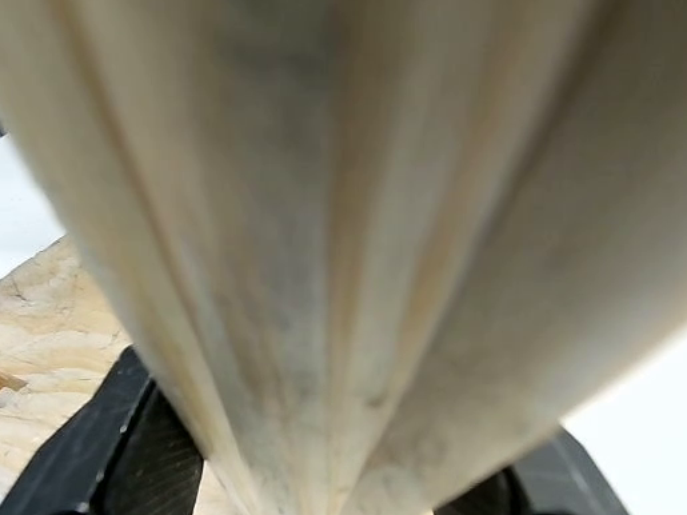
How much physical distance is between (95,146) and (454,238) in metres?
0.044

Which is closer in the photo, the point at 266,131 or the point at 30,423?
the point at 266,131

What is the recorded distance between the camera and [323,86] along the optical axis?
4.6 centimetres

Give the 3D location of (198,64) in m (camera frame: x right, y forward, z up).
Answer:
(-0.016, 0.046, 0.021)

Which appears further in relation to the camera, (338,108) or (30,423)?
(30,423)

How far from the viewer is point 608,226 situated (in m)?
0.049

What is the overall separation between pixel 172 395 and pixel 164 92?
45 mm

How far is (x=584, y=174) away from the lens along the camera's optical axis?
0.047 m

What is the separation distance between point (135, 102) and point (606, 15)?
51 mm

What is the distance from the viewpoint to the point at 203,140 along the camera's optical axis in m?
0.047

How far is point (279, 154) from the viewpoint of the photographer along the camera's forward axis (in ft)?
0.154

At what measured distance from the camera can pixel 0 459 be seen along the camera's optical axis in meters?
0.123

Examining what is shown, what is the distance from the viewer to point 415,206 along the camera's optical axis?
47mm

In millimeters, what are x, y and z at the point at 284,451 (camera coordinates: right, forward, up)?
(-10, 63, -32)

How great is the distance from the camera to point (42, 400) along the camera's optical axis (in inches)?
5.30

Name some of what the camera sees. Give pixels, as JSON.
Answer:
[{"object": "leg", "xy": [320, 224]}]
